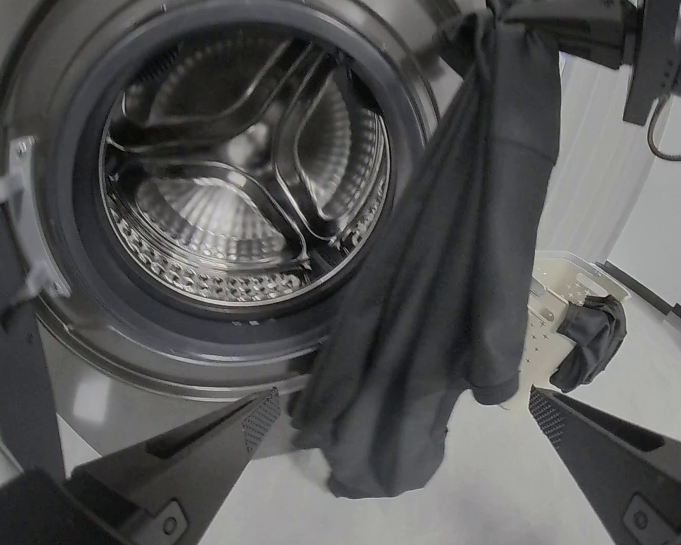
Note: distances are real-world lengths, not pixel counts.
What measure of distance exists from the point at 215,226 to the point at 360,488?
486 mm

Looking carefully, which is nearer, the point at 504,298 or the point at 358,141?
the point at 504,298

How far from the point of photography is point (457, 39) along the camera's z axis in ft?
0.423

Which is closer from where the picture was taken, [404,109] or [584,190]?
[404,109]

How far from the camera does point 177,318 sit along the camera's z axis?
277mm

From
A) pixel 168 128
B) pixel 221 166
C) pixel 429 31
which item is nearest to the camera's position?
pixel 429 31

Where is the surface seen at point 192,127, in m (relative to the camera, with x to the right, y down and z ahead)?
(-0.251, -0.228, 0.386)

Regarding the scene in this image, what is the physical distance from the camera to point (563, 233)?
3.605 ft

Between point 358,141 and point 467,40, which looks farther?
point 358,141

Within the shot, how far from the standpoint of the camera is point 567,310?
1.286 ft

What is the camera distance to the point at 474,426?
21.60 inches

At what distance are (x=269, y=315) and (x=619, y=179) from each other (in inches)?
76.82

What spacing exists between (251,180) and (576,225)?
5.224ft

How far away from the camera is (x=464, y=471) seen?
455mm

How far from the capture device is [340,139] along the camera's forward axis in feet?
1.638

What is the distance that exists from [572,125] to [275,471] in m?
1.443

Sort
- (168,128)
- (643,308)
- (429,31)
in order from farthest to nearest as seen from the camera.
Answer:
(643,308) → (168,128) → (429,31)

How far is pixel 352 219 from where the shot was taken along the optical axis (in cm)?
58.5

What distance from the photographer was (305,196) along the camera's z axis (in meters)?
0.528

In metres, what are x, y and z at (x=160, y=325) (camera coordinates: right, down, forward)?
(-0.182, 0.053, 0.249)

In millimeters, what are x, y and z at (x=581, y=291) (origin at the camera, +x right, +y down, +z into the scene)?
(751, 73, 628)

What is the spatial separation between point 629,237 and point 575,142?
4.584 ft

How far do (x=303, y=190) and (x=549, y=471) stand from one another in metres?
0.856
